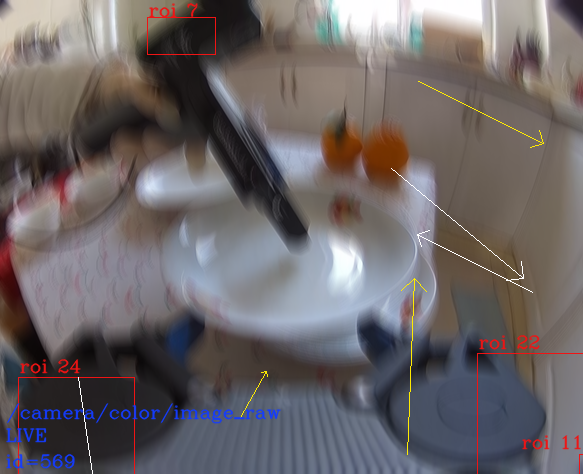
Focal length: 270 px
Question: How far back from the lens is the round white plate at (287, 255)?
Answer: around 18 cm

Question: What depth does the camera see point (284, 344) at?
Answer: around 17 cm

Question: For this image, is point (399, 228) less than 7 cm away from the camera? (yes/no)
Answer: no

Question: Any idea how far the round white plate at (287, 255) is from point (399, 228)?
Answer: around 8 cm

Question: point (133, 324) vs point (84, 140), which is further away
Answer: point (133, 324)

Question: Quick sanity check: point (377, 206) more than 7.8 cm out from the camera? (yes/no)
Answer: yes

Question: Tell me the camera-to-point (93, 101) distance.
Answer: around 16 cm

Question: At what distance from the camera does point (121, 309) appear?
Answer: around 22 cm

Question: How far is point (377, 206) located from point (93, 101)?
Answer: around 24 cm

